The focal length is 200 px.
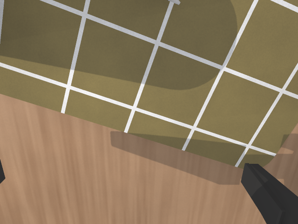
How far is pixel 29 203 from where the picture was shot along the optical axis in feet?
0.536

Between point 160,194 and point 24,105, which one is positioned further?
point 160,194

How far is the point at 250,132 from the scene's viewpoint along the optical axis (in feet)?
0.466

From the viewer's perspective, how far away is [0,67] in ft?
0.401

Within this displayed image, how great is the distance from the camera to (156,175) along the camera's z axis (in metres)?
0.156

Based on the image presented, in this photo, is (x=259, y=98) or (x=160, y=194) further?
(x=160, y=194)

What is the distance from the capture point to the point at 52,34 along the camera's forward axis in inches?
4.56

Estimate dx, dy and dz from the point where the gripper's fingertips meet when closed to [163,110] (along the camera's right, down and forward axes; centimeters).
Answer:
(2.1, -2.8, 4.1)

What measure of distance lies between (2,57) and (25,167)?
8.0 cm

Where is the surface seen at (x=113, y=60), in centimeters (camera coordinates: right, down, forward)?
(-2.1, -3.1, 12.2)

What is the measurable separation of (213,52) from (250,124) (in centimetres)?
5.8

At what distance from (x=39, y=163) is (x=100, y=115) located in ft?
0.206

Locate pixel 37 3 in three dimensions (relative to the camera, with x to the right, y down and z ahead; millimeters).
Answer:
(-61, -59, 110)

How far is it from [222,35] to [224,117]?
0.052 m

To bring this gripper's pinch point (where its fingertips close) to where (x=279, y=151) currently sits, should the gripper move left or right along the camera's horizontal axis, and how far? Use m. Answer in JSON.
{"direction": "right", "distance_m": 0.109}

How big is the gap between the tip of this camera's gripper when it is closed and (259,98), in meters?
0.100

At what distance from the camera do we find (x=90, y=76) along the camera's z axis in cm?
12.5

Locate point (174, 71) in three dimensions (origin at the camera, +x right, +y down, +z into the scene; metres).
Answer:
(0.016, -0.025, 0.125)

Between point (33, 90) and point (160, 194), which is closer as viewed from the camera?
point (33, 90)

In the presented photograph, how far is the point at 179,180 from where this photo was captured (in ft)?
0.520

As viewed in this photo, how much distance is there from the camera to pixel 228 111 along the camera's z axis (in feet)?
0.445

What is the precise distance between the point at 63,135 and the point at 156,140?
0.065m

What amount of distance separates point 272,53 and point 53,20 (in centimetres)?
12.9

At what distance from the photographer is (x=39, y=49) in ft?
0.390

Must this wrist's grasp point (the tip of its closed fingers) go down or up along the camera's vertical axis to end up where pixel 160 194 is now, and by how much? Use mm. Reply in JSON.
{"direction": "down", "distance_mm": 40}
